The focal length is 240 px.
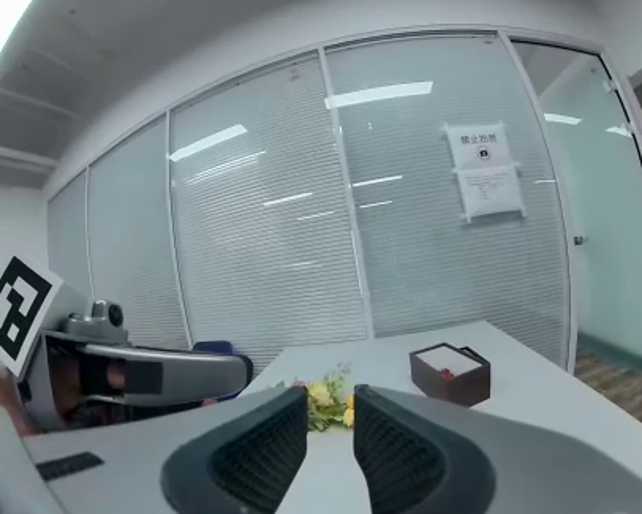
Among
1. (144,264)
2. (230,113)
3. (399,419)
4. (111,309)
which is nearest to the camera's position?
(399,419)

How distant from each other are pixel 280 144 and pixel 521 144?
128.1cm

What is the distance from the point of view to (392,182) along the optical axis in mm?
1112

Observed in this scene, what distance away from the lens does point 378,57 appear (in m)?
1.13

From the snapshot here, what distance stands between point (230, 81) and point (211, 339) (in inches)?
64.18

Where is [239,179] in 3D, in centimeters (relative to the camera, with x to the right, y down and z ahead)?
(-45.5, -43.7, 127.8)

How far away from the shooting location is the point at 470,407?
44.8 cm

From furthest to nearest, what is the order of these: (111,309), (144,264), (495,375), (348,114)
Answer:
(144,264)
(348,114)
(495,375)
(111,309)

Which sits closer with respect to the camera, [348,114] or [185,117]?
[348,114]

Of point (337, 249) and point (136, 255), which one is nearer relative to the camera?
point (337, 249)

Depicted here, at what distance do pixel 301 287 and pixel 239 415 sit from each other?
113.0cm

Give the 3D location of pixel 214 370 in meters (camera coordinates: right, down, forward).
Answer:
(-0.065, 0.068, 0.129)

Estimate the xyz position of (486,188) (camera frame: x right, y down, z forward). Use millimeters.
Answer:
(793, -338, 999)

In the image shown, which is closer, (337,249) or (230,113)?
(337,249)

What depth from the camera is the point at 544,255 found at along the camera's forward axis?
3.095 feet

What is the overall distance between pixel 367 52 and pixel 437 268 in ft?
4.16

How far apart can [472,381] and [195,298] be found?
1416mm

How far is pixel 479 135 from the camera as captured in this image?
3.293 feet

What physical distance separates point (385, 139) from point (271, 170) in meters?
0.61

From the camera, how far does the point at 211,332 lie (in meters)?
1.31

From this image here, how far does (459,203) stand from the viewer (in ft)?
3.42

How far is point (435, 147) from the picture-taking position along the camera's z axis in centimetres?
106.8

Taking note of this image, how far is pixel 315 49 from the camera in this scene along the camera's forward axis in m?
1.20
